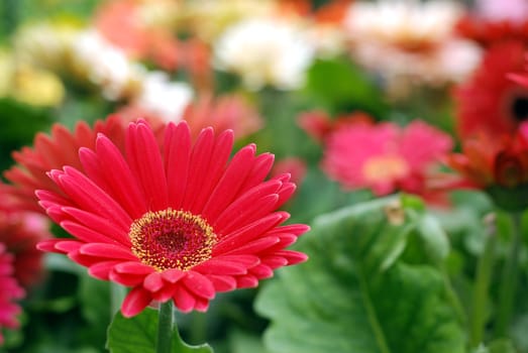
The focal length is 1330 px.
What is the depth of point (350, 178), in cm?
81.1
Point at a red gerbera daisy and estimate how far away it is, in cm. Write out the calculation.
Position in the image: (173, 217)
Edges: (41, 205), (306, 229)
Span in the image = √((306 − 41)² + (229 − 205)²) = 266 px
Real span ≈ 9.6 cm
Distance = focal length × real span ÷ span in the image = 1330 × 9.6 ÷ 266 = 48.0 cm
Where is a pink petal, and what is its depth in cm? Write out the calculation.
Position in the image: (147, 164)
Edges: (134, 124), (161, 209)
Span in the image = √((161 − 134)² + (209 − 124)²) = 89 px
Real span ≈ 3.3 cm
Distance = focal length × real span ÷ span in the image = 1330 × 3.3 ÷ 89 = 49.3 cm
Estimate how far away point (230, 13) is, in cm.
112.5
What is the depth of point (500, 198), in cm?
60.0
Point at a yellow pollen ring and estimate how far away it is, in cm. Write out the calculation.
Position in the image: (172, 239)
Edges: (128, 235), (215, 242)
Span in the image = √((215 − 128)² + (242 − 235)²) = 87 px
Real span ≈ 3.2 cm
Distance = focal length × real span ÷ span in the image = 1330 × 3.2 ÷ 87 = 48.9 cm
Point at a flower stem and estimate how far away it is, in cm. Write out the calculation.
Position in the image: (482, 287)
Edges: (473, 347), (492, 224)
Span in the image = √((492 − 473)² + (347 − 224)²) = 124 px
Real span ≈ 5.8 cm
Distance = focal length × real span ÷ span in the image = 1330 × 5.8 ÷ 124 = 62.2 cm
